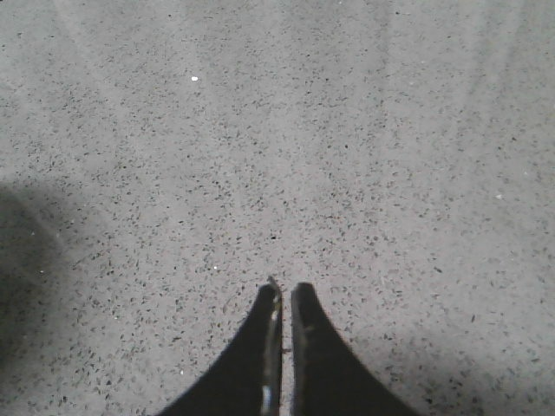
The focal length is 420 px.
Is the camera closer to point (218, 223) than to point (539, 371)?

No

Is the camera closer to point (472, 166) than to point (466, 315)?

No

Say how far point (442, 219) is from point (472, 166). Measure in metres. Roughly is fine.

Just about 0.05 metres.

